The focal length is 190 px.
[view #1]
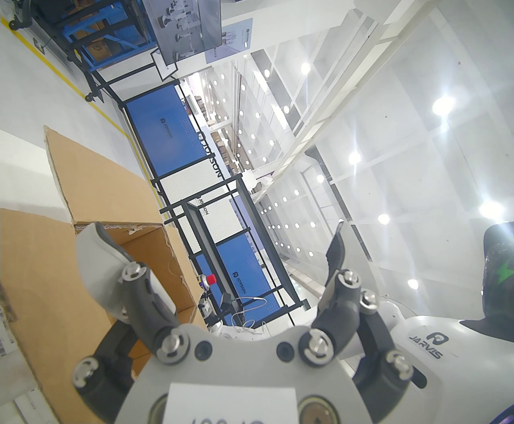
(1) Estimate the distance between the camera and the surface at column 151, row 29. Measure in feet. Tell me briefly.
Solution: Close to 6.9 feet.
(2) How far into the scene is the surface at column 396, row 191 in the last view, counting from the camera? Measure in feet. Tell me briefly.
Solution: Estimated at 13.9 feet.
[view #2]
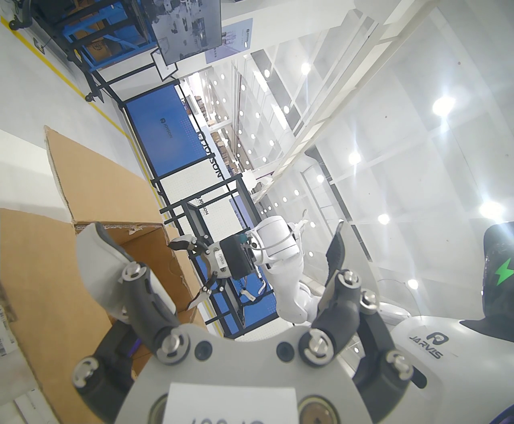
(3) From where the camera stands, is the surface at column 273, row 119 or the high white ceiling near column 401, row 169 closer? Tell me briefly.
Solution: Closer: the high white ceiling near column 401, row 169
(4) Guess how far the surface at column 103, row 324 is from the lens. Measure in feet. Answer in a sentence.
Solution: The surface at column 103, row 324 sits about 0.6 feet away.
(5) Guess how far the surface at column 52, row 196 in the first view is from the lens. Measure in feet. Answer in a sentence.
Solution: I'd say 1.2 feet.
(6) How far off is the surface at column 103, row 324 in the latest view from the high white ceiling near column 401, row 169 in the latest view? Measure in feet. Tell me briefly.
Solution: Best guess: 17.3 feet.
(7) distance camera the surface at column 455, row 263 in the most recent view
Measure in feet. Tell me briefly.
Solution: Somewhere near 12.2 feet.
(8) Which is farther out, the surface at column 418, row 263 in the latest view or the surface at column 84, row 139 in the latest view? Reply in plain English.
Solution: Probably the surface at column 418, row 263 in the latest view.
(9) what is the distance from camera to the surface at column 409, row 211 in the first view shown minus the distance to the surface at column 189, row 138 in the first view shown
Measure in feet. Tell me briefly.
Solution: Something like 2.8 feet.
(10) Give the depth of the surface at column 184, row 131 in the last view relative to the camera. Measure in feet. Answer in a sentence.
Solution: The camera is 10.8 feet from the surface at column 184, row 131 in the last view.
